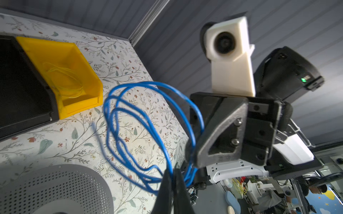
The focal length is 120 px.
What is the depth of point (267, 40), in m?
0.54
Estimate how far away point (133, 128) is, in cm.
48.4
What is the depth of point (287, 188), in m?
0.67
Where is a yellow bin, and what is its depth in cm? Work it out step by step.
Pixel: (83, 106)
Endpoints: (43, 79), (84, 57)
Apparent size = sqrt((84 - 43)^2 + (79 - 57)^2) = 47 px
True size ≈ 12.8 cm
Depth = focal length * true size / apparent size = 120 * 12.8 / 47 = 32.7 cm
